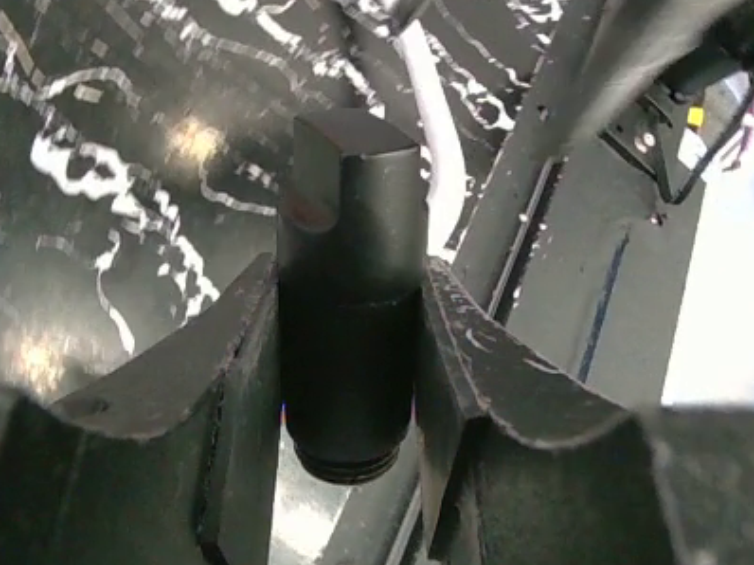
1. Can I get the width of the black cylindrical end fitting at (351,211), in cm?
2.3 cm.
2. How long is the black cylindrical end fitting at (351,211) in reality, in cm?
6.4 cm.
